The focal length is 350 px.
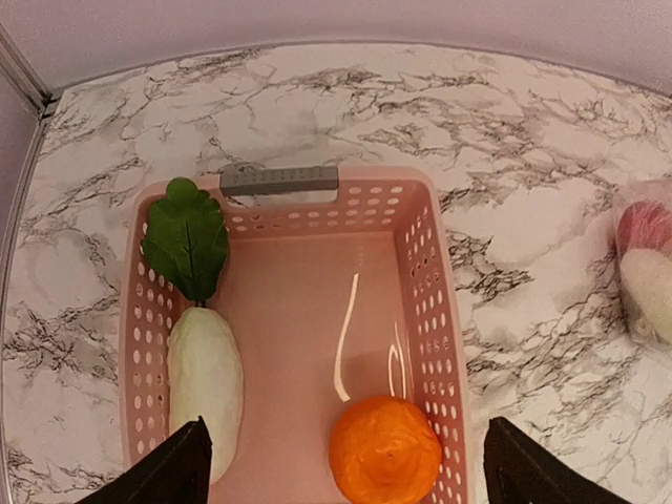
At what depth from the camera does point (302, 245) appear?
0.977 feet

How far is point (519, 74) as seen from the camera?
1.308 ft

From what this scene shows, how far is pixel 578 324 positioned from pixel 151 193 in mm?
385

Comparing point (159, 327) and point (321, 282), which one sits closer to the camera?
point (159, 327)

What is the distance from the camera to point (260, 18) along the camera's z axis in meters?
0.367

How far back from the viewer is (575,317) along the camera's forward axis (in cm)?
29.4

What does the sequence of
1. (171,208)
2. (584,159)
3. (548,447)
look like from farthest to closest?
(584,159)
(548,447)
(171,208)

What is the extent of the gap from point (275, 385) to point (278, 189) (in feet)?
0.484

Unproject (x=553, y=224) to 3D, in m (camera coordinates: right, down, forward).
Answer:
(0.221, -0.036, 0.325)

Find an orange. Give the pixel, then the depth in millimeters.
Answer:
[385, 453], 200 millimeters

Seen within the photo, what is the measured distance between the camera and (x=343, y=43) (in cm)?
39.1

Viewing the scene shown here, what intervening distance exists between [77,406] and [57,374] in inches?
1.52

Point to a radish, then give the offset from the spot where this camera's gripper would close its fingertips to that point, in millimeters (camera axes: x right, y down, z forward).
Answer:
(204,383), offset (-92, 29, 118)

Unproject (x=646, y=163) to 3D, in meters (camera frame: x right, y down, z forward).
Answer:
(0.443, -0.139, 0.373)

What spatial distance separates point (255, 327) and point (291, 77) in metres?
0.277

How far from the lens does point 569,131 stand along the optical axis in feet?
1.221

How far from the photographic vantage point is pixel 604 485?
9.35 inches

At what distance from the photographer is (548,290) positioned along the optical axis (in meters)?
0.301

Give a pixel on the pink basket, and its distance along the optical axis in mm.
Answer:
[426, 284], 242 mm
